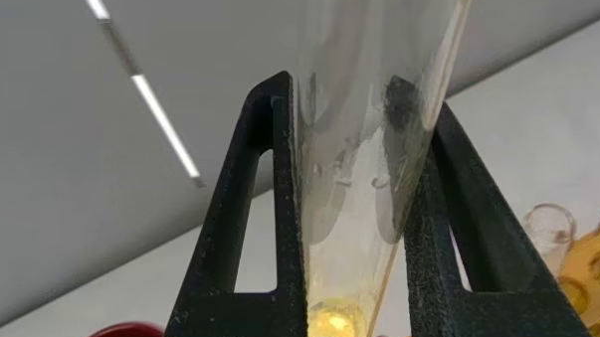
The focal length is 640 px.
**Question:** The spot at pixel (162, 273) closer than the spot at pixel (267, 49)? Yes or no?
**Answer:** no

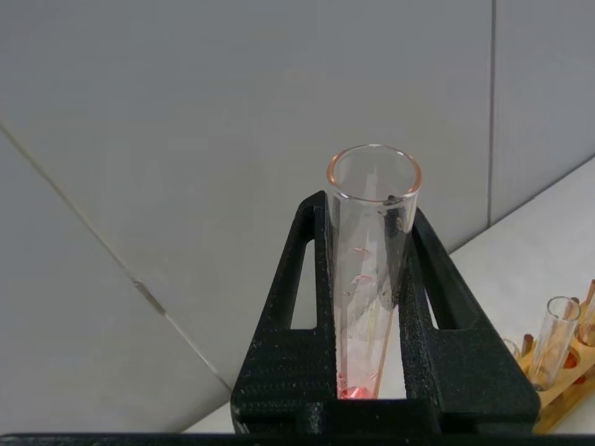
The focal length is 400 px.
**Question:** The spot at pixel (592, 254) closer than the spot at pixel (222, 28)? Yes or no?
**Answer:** no

